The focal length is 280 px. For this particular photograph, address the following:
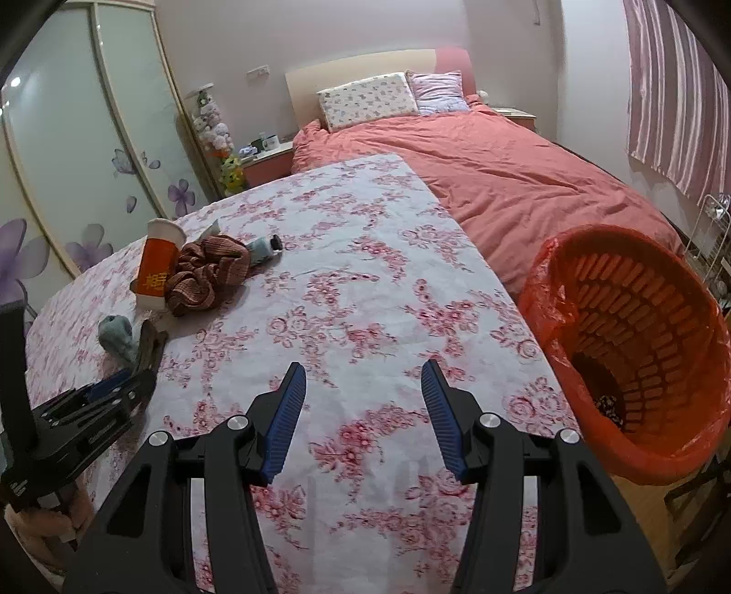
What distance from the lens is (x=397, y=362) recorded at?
16.5cm

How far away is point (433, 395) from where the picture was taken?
100 mm

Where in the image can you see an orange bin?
(640,357)

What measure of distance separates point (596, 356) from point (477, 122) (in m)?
1.63

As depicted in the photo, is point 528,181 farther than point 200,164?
No

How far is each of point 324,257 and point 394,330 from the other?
0.349 ft

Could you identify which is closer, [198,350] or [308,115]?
[198,350]

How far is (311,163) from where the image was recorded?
48.61 inches

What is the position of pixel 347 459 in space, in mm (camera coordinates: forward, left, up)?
(129, 10, -84)

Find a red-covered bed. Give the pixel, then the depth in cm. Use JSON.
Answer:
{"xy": [503, 169], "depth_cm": 90.2}

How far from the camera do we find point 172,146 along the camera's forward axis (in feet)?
4.62

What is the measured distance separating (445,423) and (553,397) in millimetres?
92

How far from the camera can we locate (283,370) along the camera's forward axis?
174 millimetres

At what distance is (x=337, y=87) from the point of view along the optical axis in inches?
61.42

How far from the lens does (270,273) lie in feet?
0.82

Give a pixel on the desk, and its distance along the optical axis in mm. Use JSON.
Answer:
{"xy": [366, 297], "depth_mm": 207}

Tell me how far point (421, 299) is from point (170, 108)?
233.1 centimetres

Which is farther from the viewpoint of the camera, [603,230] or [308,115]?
[308,115]

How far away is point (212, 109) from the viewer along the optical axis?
1.47 meters

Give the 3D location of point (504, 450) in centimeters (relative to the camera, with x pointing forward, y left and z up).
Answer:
(6.1, -3.7, -4.1)
